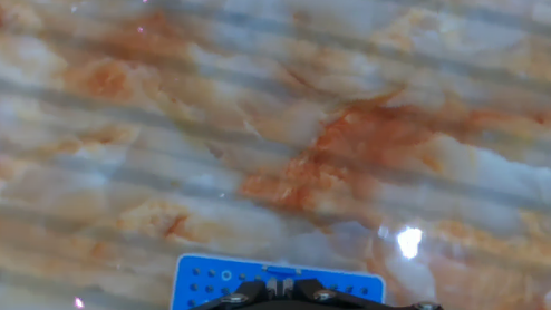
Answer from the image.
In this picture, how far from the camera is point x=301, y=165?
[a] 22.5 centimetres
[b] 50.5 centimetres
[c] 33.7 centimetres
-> c
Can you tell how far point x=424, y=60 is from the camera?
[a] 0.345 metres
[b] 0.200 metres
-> a
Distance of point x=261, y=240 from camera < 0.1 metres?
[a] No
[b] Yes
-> a
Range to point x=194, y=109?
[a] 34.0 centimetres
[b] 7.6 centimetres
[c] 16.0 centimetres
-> a
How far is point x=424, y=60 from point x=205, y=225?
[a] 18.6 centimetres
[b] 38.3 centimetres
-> a
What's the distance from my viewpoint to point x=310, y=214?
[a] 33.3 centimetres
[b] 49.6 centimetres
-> a
